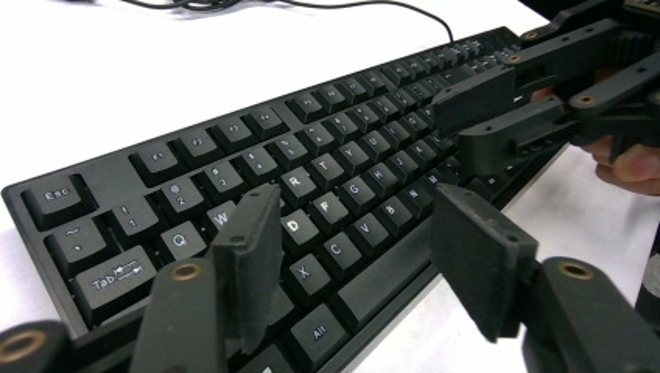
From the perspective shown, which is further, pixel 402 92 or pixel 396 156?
pixel 402 92

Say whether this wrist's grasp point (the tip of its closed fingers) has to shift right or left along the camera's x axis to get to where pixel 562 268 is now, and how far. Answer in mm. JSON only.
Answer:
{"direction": "right", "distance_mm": 36}

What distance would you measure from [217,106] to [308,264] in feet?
0.39

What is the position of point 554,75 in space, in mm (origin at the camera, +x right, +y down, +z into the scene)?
(114, -57, 170)

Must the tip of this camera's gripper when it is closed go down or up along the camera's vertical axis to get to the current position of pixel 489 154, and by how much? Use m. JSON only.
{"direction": "up", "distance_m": 0.021}

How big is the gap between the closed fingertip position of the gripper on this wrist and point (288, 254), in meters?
0.04

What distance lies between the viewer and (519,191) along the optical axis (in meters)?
0.21

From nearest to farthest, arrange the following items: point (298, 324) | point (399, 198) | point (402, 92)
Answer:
point (298, 324)
point (399, 198)
point (402, 92)

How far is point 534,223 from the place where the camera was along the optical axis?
22.1 centimetres

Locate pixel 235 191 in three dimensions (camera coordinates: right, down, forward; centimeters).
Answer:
(-4.2, 0.2, 15.0)

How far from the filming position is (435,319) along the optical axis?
162 mm

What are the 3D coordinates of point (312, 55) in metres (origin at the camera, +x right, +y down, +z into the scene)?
(-0.014, -0.102, 0.261)

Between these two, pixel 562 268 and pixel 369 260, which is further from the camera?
pixel 369 260

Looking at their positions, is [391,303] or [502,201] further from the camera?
[502,201]

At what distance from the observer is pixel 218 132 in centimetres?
16.4

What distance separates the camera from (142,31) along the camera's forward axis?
0.22 meters

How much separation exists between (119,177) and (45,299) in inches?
2.00

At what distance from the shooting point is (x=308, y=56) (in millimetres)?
260

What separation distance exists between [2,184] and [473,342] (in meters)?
0.22

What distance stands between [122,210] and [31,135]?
76 millimetres

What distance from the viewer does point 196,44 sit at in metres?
0.23

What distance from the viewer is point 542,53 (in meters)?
0.16

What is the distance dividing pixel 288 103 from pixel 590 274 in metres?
0.16

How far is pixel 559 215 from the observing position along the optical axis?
0.23m

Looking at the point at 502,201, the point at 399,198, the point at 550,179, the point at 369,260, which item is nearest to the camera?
the point at 369,260

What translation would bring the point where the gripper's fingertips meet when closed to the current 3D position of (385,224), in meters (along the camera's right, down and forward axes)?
(0.017, 0.011, 0.052)

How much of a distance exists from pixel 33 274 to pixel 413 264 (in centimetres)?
15.3
